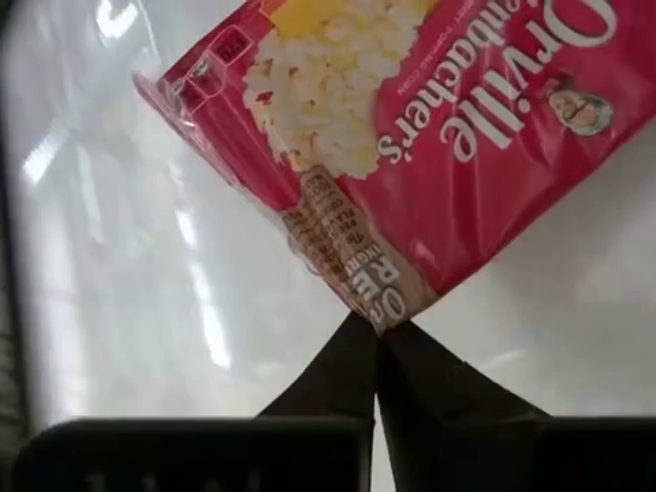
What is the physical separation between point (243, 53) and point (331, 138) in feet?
0.111

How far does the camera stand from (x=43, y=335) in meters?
0.426

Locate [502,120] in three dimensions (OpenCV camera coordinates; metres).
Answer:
(0.040, -0.028, 0.099)

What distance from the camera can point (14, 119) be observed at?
1.709 feet

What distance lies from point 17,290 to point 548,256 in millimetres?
523

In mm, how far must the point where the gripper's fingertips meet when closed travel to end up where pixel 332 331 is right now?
90

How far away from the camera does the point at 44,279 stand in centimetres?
43.1

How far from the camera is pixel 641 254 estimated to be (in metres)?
0.124

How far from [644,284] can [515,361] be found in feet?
0.147

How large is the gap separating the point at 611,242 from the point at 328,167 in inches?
3.54

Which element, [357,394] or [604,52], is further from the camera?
[604,52]

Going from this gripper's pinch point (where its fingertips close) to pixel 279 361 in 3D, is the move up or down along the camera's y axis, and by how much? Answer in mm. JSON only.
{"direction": "down", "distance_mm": 36}

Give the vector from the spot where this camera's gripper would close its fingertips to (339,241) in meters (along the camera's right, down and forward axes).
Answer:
(-0.010, -0.021, -0.011)

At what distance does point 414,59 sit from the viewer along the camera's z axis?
106mm

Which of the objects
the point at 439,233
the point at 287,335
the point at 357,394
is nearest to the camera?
the point at 357,394

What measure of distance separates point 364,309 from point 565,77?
0.070m

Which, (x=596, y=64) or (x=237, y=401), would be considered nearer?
(x=596, y=64)

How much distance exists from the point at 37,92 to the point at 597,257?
54.2 cm

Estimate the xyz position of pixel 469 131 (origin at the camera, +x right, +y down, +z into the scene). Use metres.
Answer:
(0.032, -0.026, 0.100)

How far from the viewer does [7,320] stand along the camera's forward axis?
46.0 centimetres

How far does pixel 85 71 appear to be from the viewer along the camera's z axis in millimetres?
391

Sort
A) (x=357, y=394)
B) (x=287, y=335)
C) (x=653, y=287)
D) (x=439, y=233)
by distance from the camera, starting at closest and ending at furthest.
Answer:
(x=357, y=394) < (x=439, y=233) < (x=653, y=287) < (x=287, y=335)

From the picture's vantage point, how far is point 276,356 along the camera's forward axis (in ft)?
0.718

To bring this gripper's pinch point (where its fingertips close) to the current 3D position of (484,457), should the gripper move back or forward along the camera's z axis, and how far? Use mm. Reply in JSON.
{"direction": "back", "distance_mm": 63}

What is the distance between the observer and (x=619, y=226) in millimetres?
128

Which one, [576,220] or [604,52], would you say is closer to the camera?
[604,52]

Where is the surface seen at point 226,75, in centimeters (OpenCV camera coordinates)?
(-2.6, -4.3, 11.3)
